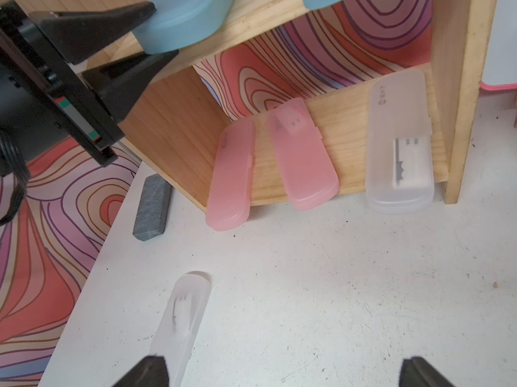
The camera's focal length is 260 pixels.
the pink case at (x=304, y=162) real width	76 millimeters
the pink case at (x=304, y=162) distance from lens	390 millimeters
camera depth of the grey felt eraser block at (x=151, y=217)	586 millimeters
